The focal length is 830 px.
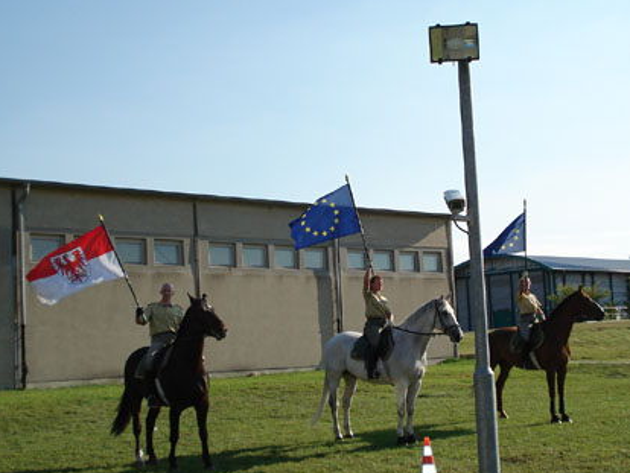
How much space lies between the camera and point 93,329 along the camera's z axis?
29597 millimetres

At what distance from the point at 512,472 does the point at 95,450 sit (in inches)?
321

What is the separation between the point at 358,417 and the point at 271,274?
1531 cm

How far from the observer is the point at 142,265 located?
30931 mm

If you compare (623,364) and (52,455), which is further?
(623,364)

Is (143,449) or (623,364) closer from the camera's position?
(143,449)

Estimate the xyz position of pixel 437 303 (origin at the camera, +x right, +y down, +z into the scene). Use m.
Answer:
(2.27, 1.24, 15.27)

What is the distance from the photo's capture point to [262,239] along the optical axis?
34.3 meters

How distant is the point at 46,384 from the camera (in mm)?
28344

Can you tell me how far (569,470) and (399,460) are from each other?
2.86m

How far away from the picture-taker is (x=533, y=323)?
59.8ft

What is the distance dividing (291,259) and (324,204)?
15323 millimetres

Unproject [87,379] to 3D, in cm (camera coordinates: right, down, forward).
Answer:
(-788, 496, 2921)

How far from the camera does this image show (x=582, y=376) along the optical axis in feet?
96.2

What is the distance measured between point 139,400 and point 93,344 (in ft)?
52.4

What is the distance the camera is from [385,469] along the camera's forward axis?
41.0 ft

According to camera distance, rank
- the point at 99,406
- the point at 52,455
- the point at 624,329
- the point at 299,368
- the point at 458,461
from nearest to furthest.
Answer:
the point at 458,461 < the point at 52,455 < the point at 99,406 < the point at 299,368 < the point at 624,329

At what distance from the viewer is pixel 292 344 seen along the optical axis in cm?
3463

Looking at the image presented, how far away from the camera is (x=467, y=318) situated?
7177cm

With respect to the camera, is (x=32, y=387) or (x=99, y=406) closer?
(x=99, y=406)

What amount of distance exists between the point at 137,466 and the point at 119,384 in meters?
16.5

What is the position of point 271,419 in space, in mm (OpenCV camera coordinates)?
(-1042, 4416, 20150)

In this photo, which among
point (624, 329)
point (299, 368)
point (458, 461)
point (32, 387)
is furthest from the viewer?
point (624, 329)
